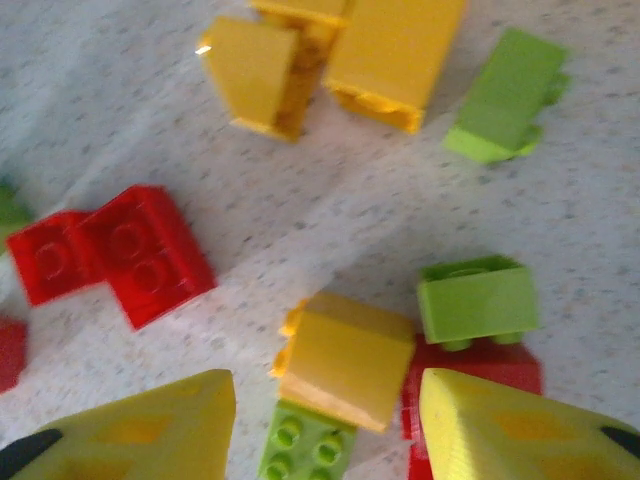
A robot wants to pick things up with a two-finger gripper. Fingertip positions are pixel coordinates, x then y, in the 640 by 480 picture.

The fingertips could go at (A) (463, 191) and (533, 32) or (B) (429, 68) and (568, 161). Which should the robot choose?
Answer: A

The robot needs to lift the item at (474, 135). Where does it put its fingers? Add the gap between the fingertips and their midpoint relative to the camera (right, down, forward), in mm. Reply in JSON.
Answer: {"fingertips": [[458, 208], [527, 9]], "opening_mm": 68, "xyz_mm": [58, -45, 132]}

